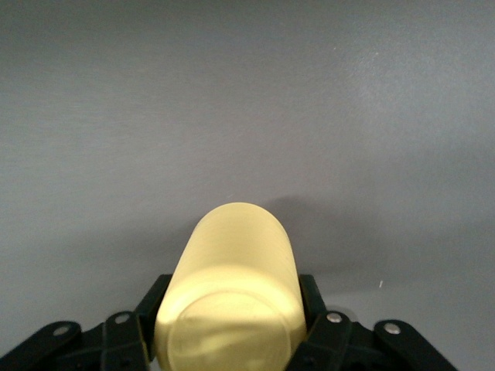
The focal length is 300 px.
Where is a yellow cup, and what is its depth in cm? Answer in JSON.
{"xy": [230, 316], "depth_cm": 10.4}
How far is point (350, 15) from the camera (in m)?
0.217
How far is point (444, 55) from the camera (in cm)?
21.7
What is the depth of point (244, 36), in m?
0.222
